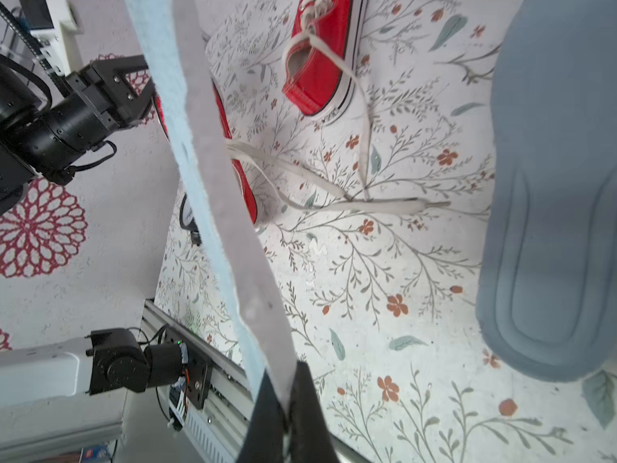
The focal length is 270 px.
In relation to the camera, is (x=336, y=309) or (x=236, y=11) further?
(x=236, y=11)

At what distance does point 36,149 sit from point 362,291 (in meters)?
0.39

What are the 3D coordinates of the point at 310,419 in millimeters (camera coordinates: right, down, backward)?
(0, 44, -69)

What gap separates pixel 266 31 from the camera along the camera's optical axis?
0.50 m

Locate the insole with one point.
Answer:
[211, 168]

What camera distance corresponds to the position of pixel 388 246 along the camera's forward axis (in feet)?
0.84

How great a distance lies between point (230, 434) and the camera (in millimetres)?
358

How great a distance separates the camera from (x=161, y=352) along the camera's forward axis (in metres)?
0.43

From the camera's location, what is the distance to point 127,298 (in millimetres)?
681

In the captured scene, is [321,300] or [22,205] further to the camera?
[22,205]

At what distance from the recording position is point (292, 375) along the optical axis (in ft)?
0.28

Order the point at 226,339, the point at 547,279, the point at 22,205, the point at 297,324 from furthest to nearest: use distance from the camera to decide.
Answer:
1. the point at 22,205
2. the point at 226,339
3. the point at 297,324
4. the point at 547,279

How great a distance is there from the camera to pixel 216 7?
701mm

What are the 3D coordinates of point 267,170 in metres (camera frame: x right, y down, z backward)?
(-0.065, -0.089, -0.416)

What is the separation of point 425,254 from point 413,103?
0.444 ft

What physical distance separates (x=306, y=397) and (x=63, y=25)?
423mm

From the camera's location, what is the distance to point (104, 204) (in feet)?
2.09

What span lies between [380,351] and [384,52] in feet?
0.94
